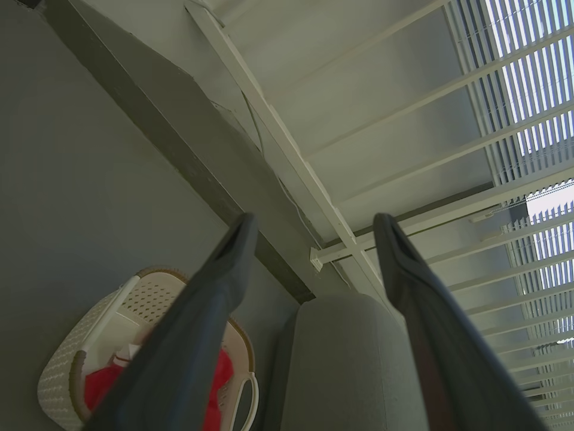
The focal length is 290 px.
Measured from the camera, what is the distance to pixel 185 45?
753 mm

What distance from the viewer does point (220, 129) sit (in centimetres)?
88.6

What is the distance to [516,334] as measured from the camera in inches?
47.79

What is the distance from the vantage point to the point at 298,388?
0.644 meters

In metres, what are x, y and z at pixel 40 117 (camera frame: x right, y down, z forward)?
(-0.436, -0.174, 0.518)

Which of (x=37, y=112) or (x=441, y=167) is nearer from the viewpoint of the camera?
(x=37, y=112)

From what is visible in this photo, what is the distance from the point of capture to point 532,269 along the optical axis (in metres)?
1.016

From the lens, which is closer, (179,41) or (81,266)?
(81,266)

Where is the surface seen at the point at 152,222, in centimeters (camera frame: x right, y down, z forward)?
(-29.1, 1.4, 64.9)

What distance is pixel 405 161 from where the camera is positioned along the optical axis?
100.6cm

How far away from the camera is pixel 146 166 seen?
0.689 meters

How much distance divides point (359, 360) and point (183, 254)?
1.491 ft

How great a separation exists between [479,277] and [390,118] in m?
0.785

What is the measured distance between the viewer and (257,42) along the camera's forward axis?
0.802 metres

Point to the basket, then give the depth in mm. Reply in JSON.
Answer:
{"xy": [66, 372], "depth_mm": 330}

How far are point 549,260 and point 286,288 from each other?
95.9cm

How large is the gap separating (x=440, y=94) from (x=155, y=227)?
76.2 cm
